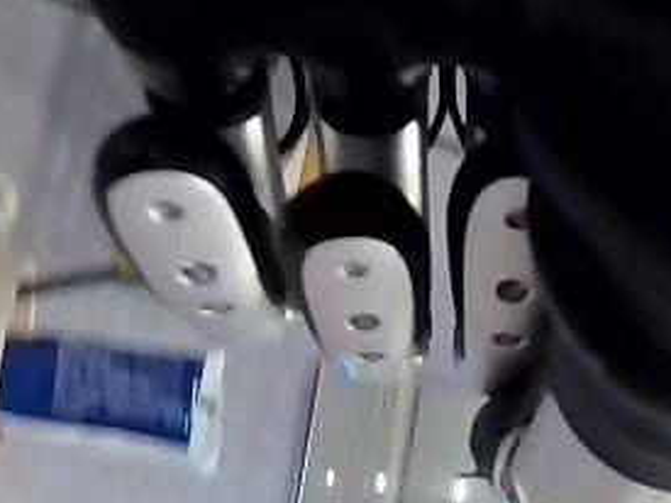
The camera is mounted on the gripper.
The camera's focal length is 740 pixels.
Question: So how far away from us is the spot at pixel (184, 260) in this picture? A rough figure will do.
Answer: Approximately 4 inches.

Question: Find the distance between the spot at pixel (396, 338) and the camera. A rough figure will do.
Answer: Approximately 4 inches.

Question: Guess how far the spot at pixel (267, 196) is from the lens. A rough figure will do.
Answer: Approximately 4 inches.

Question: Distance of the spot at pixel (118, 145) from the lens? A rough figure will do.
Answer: Approximately 4 inches.

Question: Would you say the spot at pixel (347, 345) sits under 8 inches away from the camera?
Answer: Yes.

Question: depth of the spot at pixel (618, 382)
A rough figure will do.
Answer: Approximately 3 inches.

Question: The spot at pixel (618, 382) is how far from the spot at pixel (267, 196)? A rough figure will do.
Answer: Approximately 2 inches.

